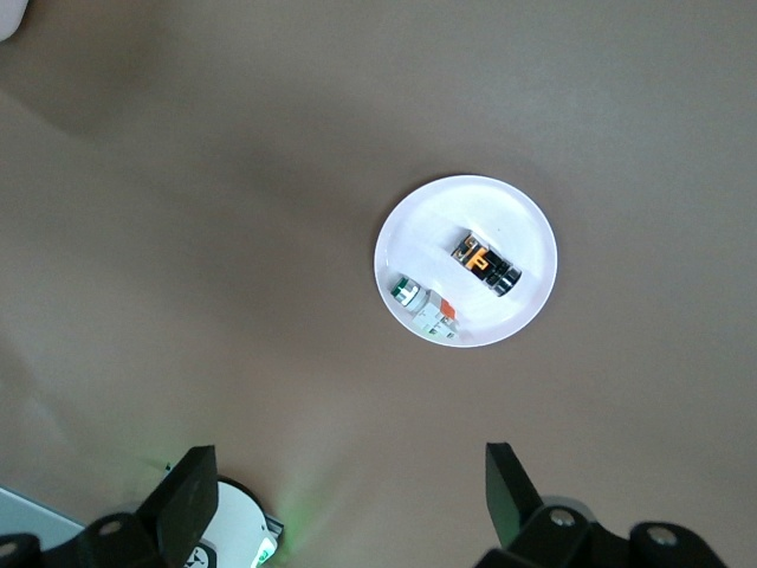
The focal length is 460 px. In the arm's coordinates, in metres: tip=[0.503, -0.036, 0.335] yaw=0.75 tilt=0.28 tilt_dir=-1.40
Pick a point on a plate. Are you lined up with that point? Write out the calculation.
Plate: pixel (419, 237)
Going straight down, the gripper lands at: (416, 233)
Gap right in the picture ≈ 0.002 m
Gap up in the picture ≈ -0.003 m
Picture right, in the arm's axes = (cos(yaw), sin(yaw)) = (cos(0.75), sin(0.75)) = (0.732, 0.682)
Picture up, in the arm's axes = (-sin(yaw), cos(yaw)) = (-0.682, 0.732)
Move = gap right · picture right + gap up · picture up = 0.002 · (0.732, 0.682) + (-0.003) · (-0.682, 0.732) = (0.004, -0.001) m
New position = tip + move = (0.503, -0.036) + (0.004, -0.001) = (0.507, -0.037) m
Distance to move = √(0.004² + (-0.001)²) = 0.004 m
Lined up (within 0.02 m)? 0.004 < 0.02, so yes
